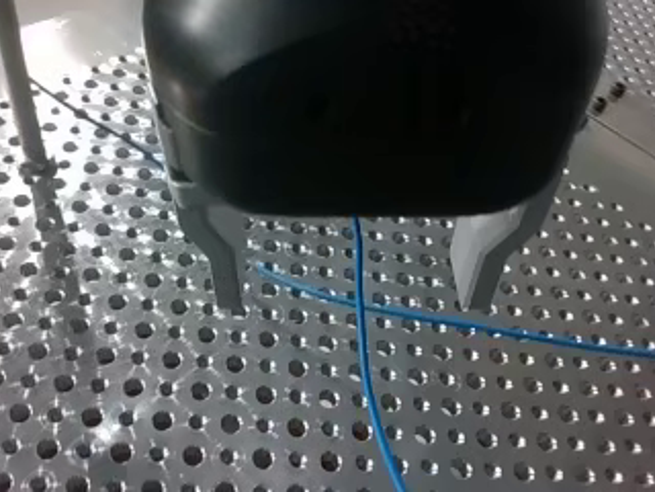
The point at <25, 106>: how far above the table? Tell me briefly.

The point at <25, 106> is 41 mm above the table.

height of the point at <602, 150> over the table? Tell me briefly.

Relative to the table, the height of the point at <602, 150> is 0 mm.

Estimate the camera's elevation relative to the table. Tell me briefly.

The camera is 252 mm above the table.

